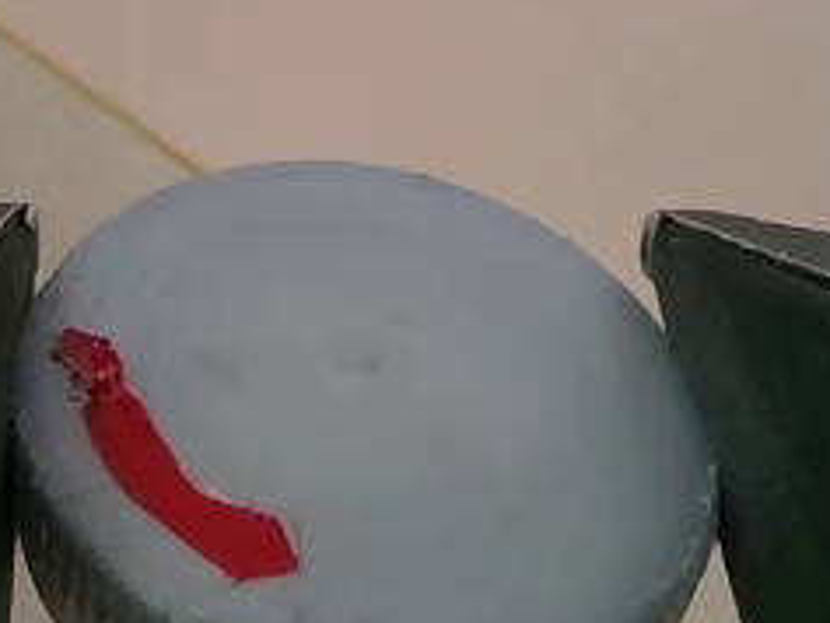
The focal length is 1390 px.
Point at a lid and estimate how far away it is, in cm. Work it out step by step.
Position in the image: (362, 463)
Edge pixels: (19, 474), (716, 474)
Span in the image = 716 - 19 = 697 px
Physical span ~ 4.4 cm
Distance from the camera = focal length * physical span / span in the image = 1390 * 4.4 / 697 = 8.8 cm
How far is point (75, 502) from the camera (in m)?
0.080
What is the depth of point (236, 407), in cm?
8.6
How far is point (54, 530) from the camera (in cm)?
8.0
